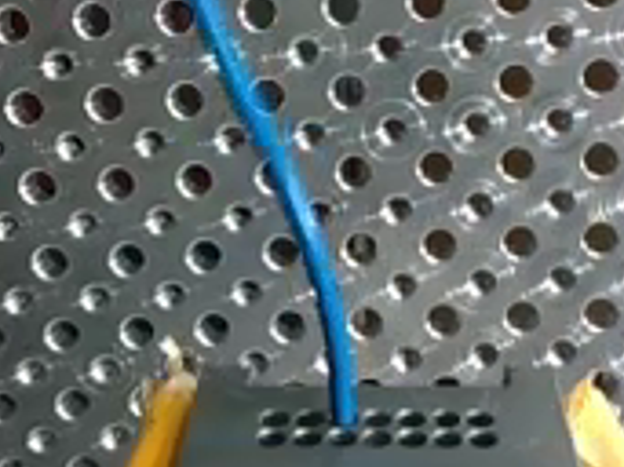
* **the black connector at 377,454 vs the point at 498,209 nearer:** black connector at 377,454
